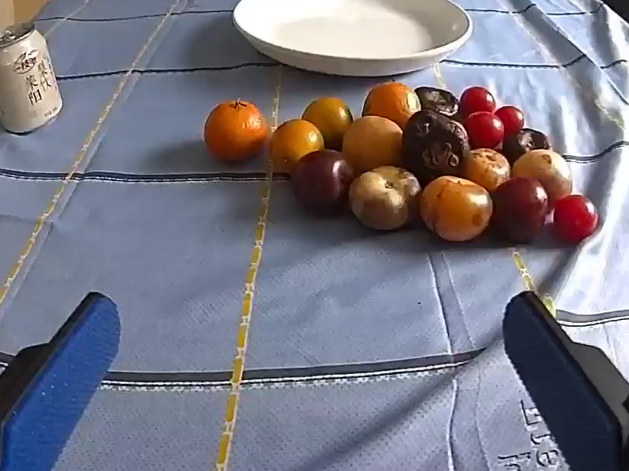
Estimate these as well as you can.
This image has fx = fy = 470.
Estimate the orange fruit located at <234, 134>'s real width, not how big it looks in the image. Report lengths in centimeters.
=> 4.7 centimetres
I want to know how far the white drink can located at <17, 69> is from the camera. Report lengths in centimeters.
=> 34.5 centimetres
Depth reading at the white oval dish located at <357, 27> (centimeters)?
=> 53.2 centimetres
